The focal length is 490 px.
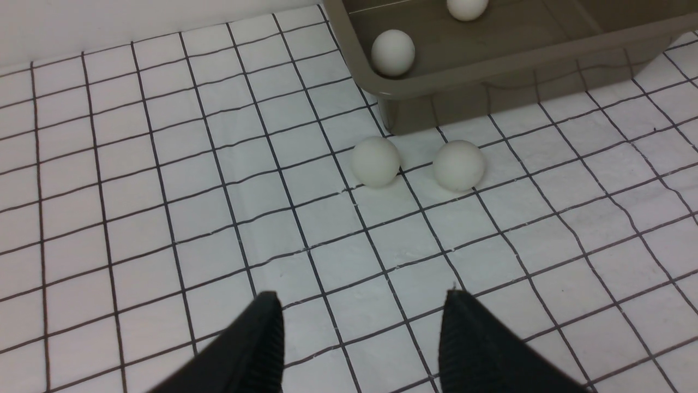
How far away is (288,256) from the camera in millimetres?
375

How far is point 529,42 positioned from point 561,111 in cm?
9.3

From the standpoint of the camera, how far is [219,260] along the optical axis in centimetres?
37.5

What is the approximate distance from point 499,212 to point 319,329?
17.0 centimetres

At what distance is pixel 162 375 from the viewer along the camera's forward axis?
330mm

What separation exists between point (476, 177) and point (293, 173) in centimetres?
15.0

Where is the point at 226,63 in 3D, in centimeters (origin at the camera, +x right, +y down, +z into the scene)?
(-12.3, -13.7, 48.6)

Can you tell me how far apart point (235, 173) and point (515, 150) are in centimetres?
24.1

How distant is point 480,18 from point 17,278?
1.578 feet

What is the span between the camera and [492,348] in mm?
87

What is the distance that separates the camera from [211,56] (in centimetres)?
49.1

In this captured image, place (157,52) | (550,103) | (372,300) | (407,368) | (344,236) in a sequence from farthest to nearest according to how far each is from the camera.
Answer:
(157,52), (550,103), (344,236), (372,300), (407,368)

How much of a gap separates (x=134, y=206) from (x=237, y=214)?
0.085 meters

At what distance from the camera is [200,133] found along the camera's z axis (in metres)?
0.440

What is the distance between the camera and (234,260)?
1.229 feet

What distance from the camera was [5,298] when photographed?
0.359m

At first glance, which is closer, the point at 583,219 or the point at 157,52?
the point at 583,219

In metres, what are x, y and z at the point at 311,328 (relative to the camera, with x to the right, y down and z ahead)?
(-0.028, 0.088, 0.346)

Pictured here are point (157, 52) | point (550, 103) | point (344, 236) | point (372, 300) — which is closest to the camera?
point (372, 300)

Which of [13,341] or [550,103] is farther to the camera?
[550,103]

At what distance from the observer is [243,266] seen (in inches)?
14.63

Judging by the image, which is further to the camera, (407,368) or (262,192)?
(262,192)

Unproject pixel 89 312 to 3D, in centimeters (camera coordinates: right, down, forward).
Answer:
(-18.7, 7.8, 35.4)
